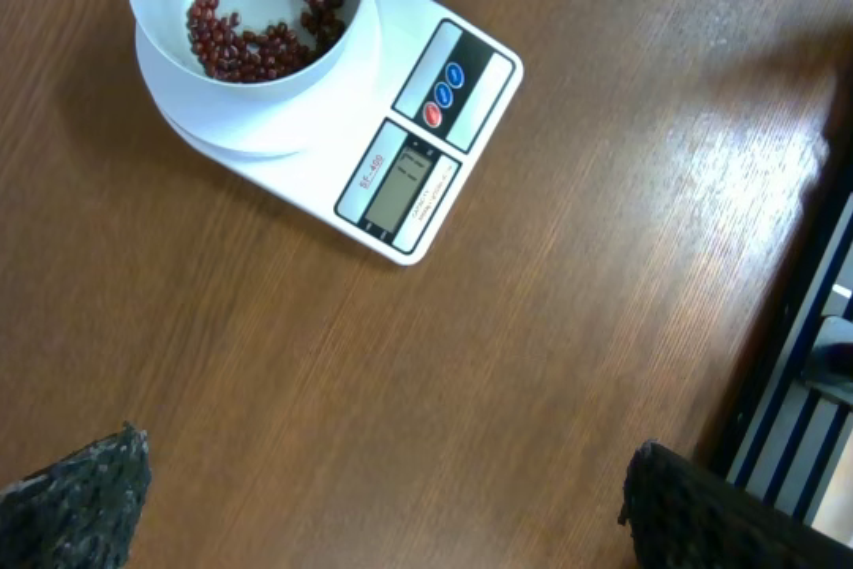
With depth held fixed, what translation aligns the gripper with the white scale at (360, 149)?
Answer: That's 2.1 cm left and 0.9 cm up.
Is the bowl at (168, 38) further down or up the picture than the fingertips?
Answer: In the picture, the bowl at (168, 38) appears further up.
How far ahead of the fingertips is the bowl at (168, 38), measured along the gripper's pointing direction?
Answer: Something like 22.2 cm.
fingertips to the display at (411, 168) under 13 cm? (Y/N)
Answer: N
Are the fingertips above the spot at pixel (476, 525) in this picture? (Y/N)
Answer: Y.
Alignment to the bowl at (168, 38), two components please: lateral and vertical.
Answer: Move the gripper 11.7 cm left and 7.1 cm up.
